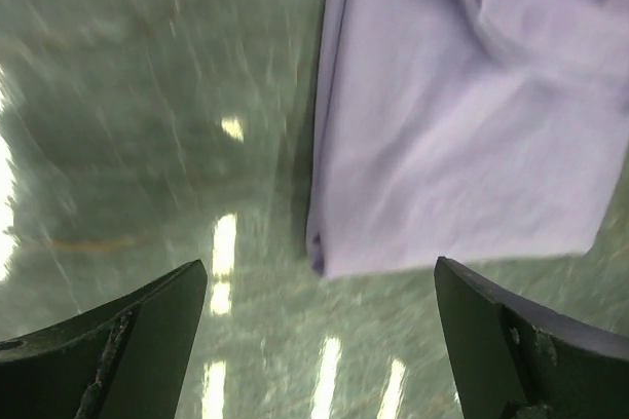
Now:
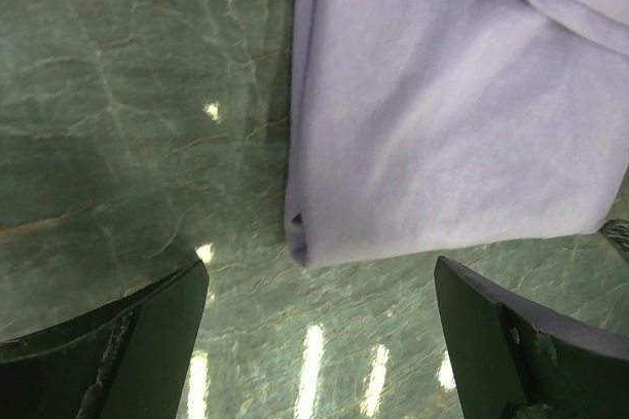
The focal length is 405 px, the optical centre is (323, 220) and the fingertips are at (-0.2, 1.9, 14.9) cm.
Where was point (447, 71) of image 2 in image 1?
[441, 120]
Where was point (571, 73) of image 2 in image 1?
[553, 118]
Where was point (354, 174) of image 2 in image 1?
[363, 202]
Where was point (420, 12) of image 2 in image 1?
[418, 75]
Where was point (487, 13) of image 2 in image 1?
[476, 73]
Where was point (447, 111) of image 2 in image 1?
[442, 151]
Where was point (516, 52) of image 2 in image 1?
[502, 103]
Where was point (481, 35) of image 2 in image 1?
[470, 91]
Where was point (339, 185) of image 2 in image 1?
[351, 210]
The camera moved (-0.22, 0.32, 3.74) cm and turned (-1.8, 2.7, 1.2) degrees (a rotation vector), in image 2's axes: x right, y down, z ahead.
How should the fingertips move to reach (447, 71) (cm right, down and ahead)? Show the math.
Match in image 1: (441, 120)
Lens distortion: small
Corrected for the turn = (441, 120) rotated by (1.8, -2.7, -1.2) degrees = (419, 105)
Parallax in y = 105 - 71 = 34 px
Pixels from centre = 105 - 220 = -115 px
Depth = (focal length * move down - pixels from centre * move ahead) / parallax = (405 * 0.32 - (-115) * 3.74) / 34 = (129.6 - (-430.1)) / 34 = 559.7 / 34 = 16.5 cm
Right of the camera = (x - centre x) * depth / focal length = (447 - 323) * 16.5 / 405 = 5.1 cm
Down from the camera = (y - centre y) * depth / focal length = (71 - 220) * 16.5 / 405 = -6.1 cm
From the fingertips = (right, down, depth) - fingertips = (5.1, -6.1, 16.5) - (-0.2, 1.9, 14.9) = (5.3, -8.0, 1.6) cm
If I closed now, would that point be between the fingertips? no
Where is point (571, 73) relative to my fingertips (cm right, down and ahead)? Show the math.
Match in image 1: (553, 118)
Lens distortion: small
Corrected for the turn = (553, 118) rotated by (1.8, -2.7, -1.2) degrees = (528, 103)
Parallax in x = 528 - 571 = -43 px
Pixels from centre = 528 - 323 = 205 px
Depth = (focal length * move right - pixels from centre * move ahead) / parallax = (405 * (-0.22) - 205 * 3.74) / (-43) = (-89.1 - 766.7) / (-43) = -855.8 / (-43) = 19.9 cm
Right of the camera ≈ 12.4 cm
Down from the camera ≈ -7.3 cm
From the fingertips = (right, down, depth) - fingertips = (12.4, -7.3, 19.9) - (-0.2, 1.9, 14.9) = (12.6, -9.2, 5.0) cm
If I closed now, would that point be between the fingertips? no
